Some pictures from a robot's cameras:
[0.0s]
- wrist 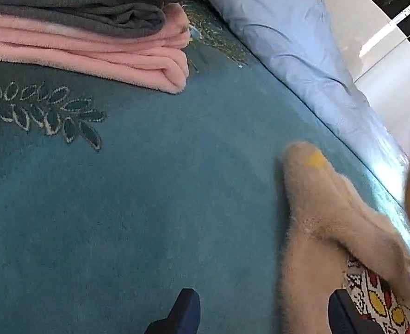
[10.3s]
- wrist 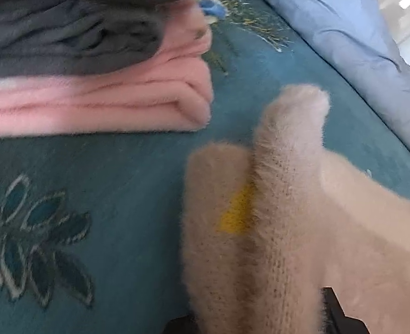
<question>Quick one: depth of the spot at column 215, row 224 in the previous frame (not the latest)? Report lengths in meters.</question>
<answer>0.191 meters</answer>
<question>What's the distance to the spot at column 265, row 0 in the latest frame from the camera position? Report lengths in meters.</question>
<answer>0.507 meters</answer>
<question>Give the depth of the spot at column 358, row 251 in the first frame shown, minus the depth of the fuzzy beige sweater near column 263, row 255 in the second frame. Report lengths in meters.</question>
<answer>0.131 meters</answer>
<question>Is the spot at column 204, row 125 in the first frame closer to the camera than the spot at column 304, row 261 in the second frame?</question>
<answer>No</answer>
